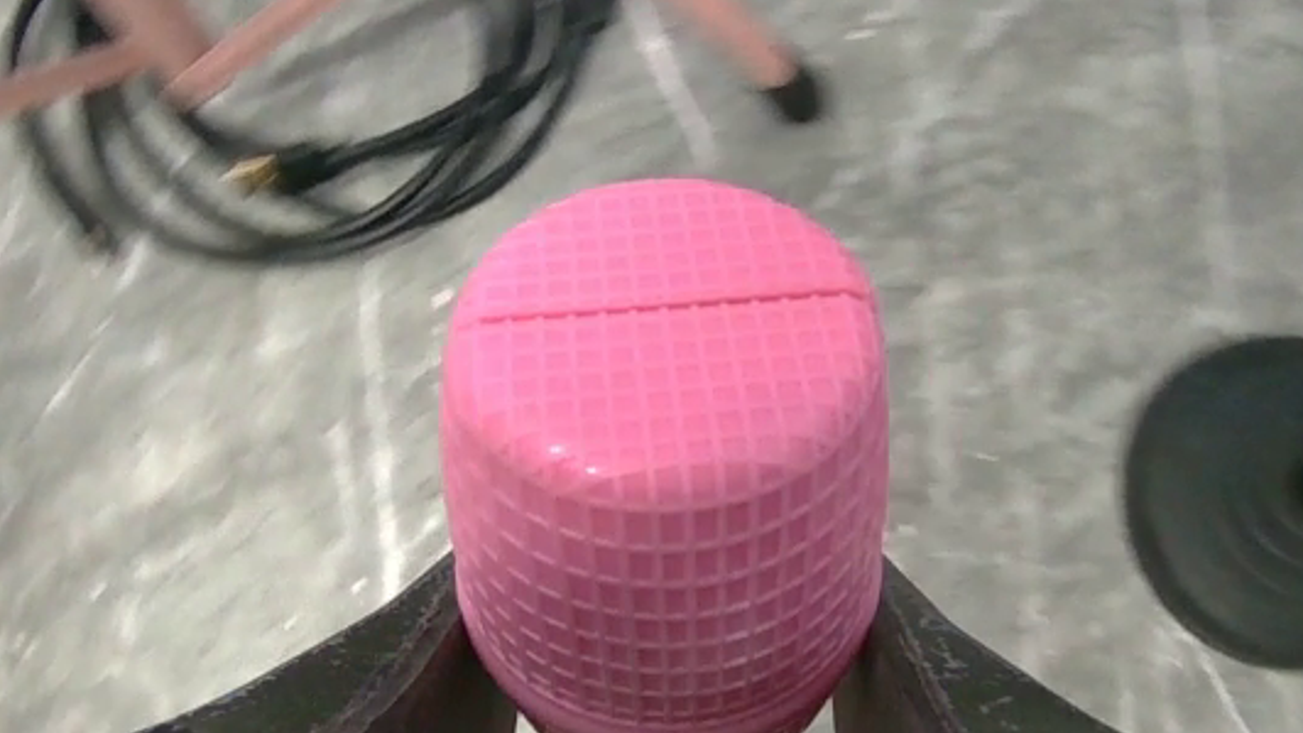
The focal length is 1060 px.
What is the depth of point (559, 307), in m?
0.09
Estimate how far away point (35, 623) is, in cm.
31.6
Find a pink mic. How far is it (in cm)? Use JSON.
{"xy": [667, 449], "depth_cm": 8.1}
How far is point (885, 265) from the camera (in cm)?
35.7
